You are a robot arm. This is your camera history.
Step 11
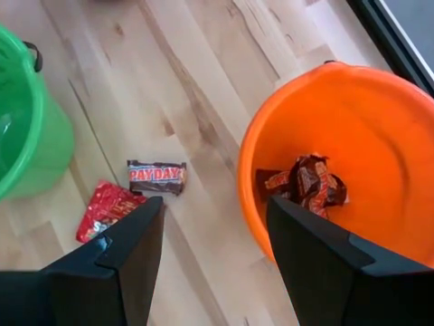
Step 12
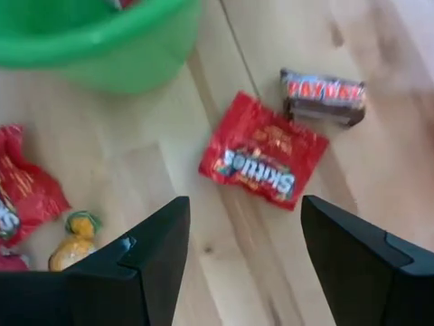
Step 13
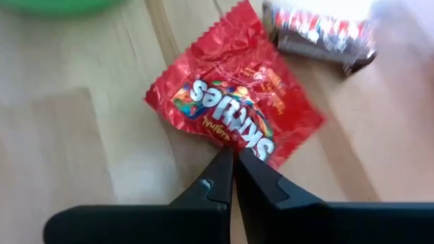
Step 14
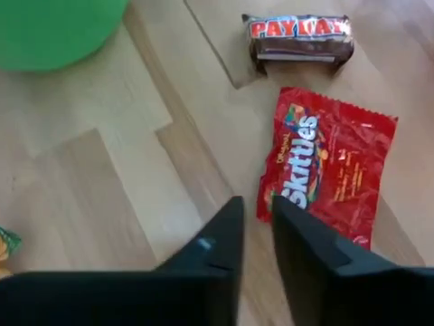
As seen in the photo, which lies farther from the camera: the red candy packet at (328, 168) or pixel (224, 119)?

pixel (224, 119)

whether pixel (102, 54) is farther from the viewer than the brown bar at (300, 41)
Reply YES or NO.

YES

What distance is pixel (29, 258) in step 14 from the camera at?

around 171 millimeters

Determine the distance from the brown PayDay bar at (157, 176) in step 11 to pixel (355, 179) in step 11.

around 210 millimeters

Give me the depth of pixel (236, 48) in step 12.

around 242 millimeters

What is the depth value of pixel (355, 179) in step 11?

around 323 millimeters

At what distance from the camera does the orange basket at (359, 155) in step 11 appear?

around 304 millimeters

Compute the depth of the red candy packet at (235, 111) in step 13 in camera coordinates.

around 108 millimeters

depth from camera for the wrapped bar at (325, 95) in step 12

around 217 millimeters

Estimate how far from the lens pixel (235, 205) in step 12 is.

around 230 millimeters

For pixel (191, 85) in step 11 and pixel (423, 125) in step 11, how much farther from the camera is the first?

around 121 millimeters

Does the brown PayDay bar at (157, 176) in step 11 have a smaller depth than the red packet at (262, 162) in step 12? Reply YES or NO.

NO

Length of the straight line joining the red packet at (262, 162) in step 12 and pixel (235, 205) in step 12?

around 40 millimeters

